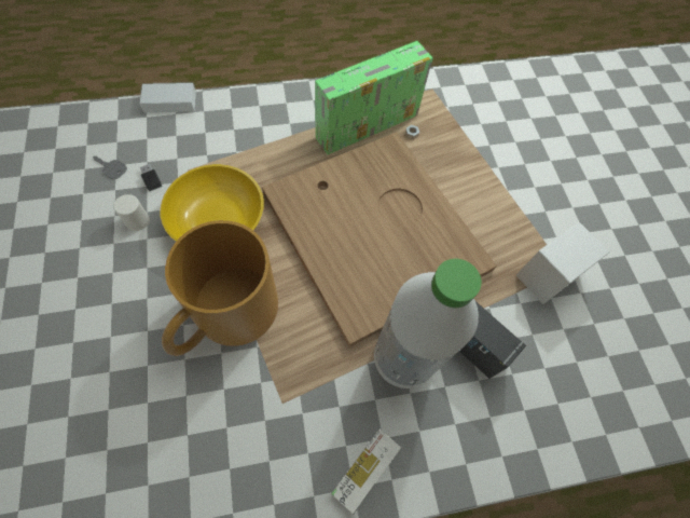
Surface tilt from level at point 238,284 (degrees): 0
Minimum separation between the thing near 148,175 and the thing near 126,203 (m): 0.028
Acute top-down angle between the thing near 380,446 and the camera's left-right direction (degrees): 50
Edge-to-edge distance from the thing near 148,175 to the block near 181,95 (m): 0.088
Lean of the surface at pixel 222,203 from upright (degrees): 90
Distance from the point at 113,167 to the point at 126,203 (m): 0.090
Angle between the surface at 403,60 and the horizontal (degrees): 0
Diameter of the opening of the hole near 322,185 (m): 0.014
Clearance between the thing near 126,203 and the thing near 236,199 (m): 0.022
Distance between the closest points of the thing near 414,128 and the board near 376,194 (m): 0.014
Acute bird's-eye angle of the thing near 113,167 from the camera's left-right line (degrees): 32
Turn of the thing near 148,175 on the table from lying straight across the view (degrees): 60
